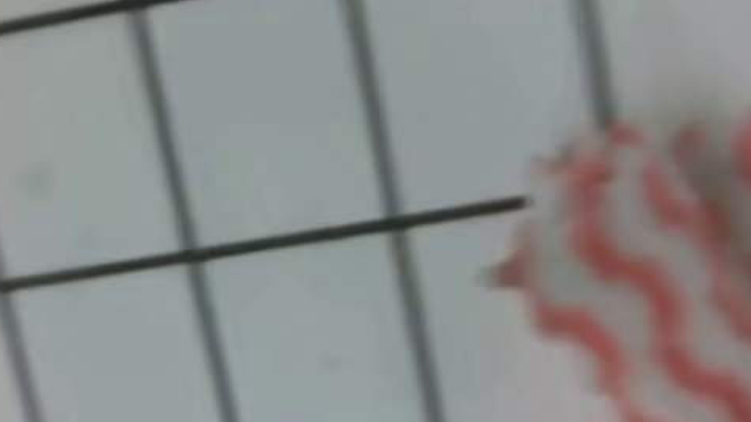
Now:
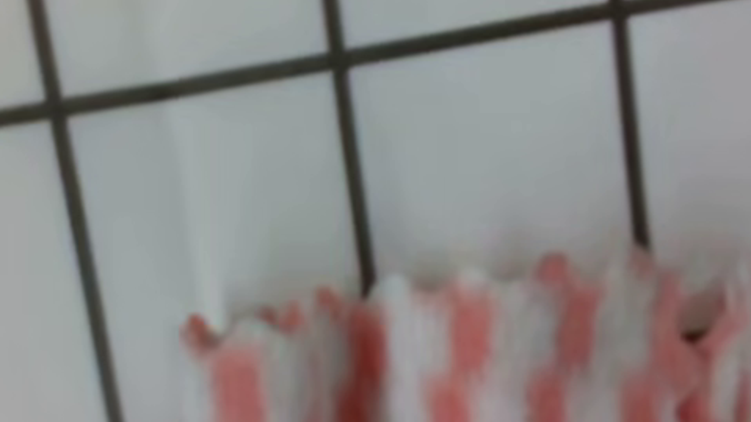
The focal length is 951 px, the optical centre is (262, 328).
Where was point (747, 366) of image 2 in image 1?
out of view
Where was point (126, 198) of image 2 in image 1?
out of view
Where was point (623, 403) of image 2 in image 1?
out of view
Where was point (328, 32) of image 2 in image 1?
out of view
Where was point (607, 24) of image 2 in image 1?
out of view
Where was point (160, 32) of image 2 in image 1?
out of view
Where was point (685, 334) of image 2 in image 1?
out of view
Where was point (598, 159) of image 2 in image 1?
out of view
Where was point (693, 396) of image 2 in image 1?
out of view
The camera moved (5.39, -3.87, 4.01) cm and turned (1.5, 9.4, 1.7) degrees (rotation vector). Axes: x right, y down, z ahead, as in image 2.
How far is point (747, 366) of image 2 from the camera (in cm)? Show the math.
Match in image 1: out of view, so can't triangulate
Depth ≈ 13.9 cm
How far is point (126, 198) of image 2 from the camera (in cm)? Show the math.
Match in image 1: out of view, so can't triangulate
Depth ≈ 13.5 cm
